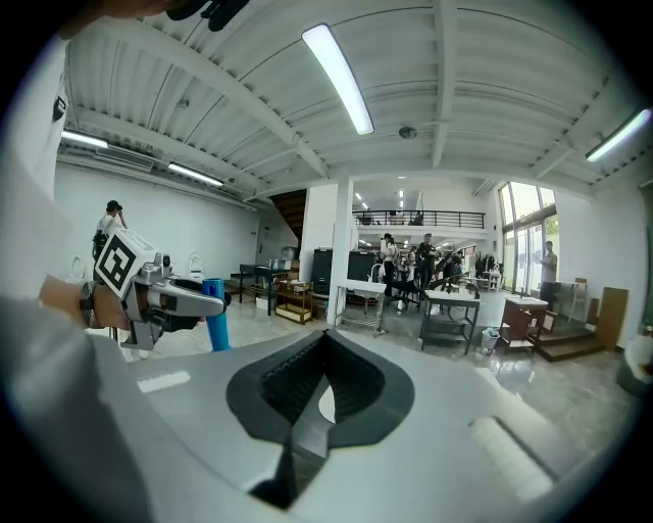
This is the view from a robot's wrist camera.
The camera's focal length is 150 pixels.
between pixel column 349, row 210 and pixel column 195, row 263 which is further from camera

Pixel column 195, row 263, it's more distant.

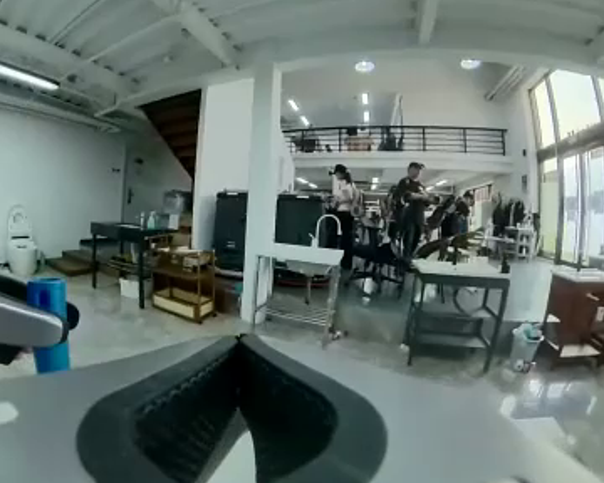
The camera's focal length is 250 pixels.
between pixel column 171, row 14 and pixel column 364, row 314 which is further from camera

Pixel column 364, row 314, it's more distant.

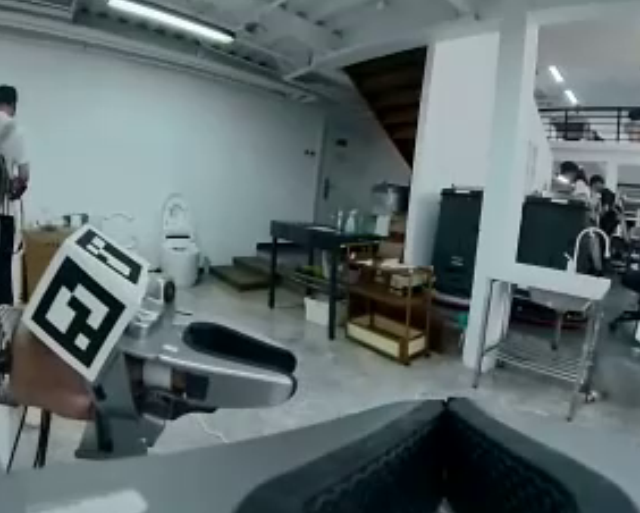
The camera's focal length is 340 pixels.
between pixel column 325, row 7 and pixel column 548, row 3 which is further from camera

Pixel column 325, row 7, it's more distant.

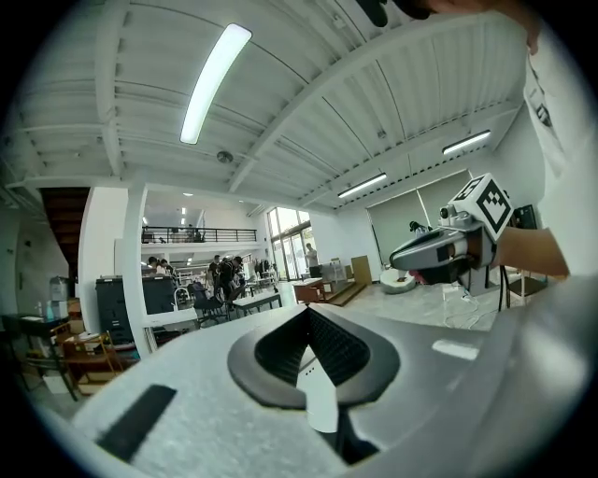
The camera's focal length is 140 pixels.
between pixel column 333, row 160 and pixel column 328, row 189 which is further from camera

Pixel column 328, row 189, it's more distant.

